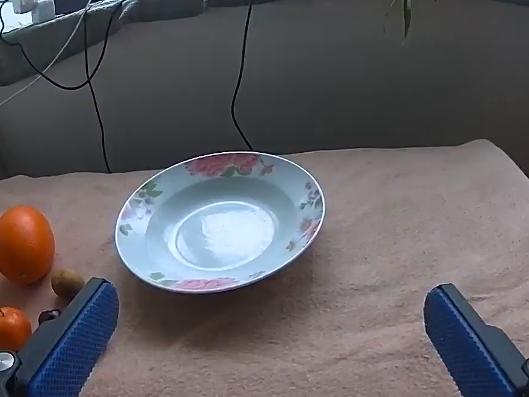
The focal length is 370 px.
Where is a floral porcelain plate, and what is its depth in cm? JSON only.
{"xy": [214, 224], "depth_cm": 33.5}
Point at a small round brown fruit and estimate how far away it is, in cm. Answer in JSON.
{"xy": [67, 283], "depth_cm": 26.3}
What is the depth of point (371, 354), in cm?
21.2
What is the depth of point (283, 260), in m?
0.260
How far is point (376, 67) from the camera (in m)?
0.512
